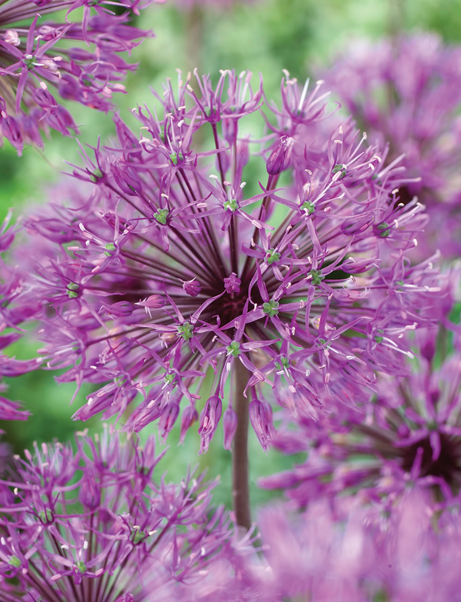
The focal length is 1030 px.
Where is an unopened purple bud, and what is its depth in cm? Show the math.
Position in the image: (261, 422)
Opposite edges: (256, 399), (267, 450)
Size in pixels = √((267 - 256)² + (450 - 399)²) = 52 px
Real size ≈ 1.3 cm
Depth = focal length × real size / size in pixels = 1030 × 1.3 / 52 = 25.8 cm
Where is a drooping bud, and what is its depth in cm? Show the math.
Position in the image: (209, 421)
Opposite edges: (202, 451), (216, 395)
Size in pixels = √((216 - 202)² + (451 - 395)²) = 58 px
Real size ≈ 1.4 cm
Depth = focal length × real size / size in pixels = 1030 × 1.4 / 58 = 24.9 cm
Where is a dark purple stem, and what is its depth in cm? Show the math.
Position in the image: (240, 450)
Opposite edges: (238, 361), (243, 527)
Size in pixels = √((243 - 238)² + (527 - 361)²) = 166 px
Real size ≈ 4.2 cm
Depth = focal length × real size / size in pixels = 1030 × 4.2 / 166 = 26.1 cm
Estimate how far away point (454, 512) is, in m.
0.29
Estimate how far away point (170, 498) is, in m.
0.27
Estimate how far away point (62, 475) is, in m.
0.27
